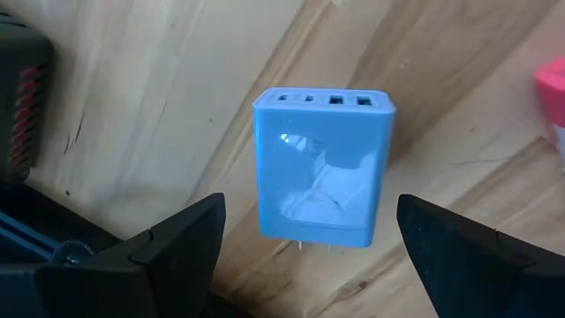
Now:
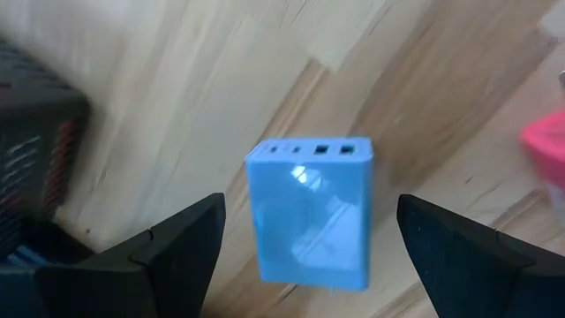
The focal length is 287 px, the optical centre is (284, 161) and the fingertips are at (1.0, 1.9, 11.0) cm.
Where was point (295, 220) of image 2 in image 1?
[301, 174]
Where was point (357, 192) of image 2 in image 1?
[373, 146]
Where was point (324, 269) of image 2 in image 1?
[327, 226]
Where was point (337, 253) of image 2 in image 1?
[343, 209]
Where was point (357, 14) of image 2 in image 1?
out of view
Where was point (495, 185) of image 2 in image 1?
[500, 133]
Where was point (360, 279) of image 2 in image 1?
[364, 237]
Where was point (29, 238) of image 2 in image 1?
[1, 201]
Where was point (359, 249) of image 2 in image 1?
[367, 206]
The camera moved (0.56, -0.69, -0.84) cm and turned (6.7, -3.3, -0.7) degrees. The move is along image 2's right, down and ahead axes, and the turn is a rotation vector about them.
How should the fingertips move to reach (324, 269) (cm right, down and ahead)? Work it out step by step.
In image 1: (327, 226)
Lens distortion: small
With the camera's turn undone = (327, 226) rotated by (-6.7, 3.3, 0.7) degrees = (345, 264)
Shift in x = 345 − 324 = 21 px
Pixels from centre = 345 − 284 = 61 px
Depth = (focal length × move right − pixels from centre × move ahead) ÷ shift = (287 × 0.56 − 61 × (-0.84)) ÷ 21 = (160.72 − (-51.24)) ÷ 21 = 211.96 ÷ 21 = 10.1 cm
Right of the camera = (x − centre x) × depth ÷ focal length = (324 − 284) × 10.1 ÷ 287 = 1.4 cm
Down from the camera = (y − centre y) × depth ÷ focal length = (269 − 161) × 10.1 ÷ 287 = 3.8 cm
From the fingertips = (right, down, depth) − fingertips = (1.4, 3.8, 10.1) − (1.0, 1.9, 11.0) = (0.4, 1.9, -0.9) cm
Is that point where the fingertips would close? maybe
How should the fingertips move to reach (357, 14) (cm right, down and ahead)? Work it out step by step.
In image 1: out of view, so can't triangulate
Estimated depth ≈ 10.5 cm
Right of the camera = (x − centre x) × depth ÷ focal length = (357 − 284) × 10.5 ÷ 287 = 2.7 cm
Down from the camera = (y − centre y) × depth ÷ focal length = (14 − 161) × 10.5 ÷ 287 = -5.4 cm
From the fingertips = (right, down, depth) − fingertips = (2.7, -5.4, 10.5) − (1.0, 1.9, 11.0) = (1.7, -7.3, -0.5) cm
Is that point where the fingertips would close? no
